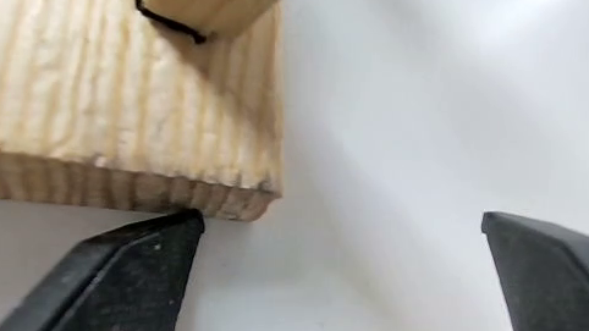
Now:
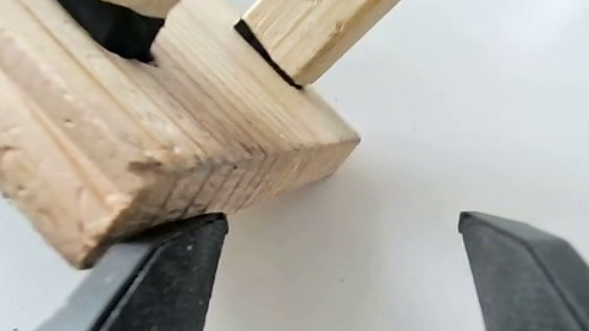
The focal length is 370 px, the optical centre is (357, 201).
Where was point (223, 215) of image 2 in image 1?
on the gripper
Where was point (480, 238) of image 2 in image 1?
on the gripper
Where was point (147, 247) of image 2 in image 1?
on the gripper
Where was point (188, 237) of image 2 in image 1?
on the gripper
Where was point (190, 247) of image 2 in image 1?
on the gripper
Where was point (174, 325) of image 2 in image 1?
on the gripper
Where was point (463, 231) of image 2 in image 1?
on the gripper
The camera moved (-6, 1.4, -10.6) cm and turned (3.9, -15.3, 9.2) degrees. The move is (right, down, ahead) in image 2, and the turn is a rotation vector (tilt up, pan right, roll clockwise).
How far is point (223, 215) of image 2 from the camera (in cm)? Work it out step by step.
Match in image 1: it moves with the camera, so can't triangulate
Depth ≈ 9.2 cm
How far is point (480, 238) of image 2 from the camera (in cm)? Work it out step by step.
Match in image 1: it moves with the camera, so can't triangulate
Depth ≈ 9.1 cm
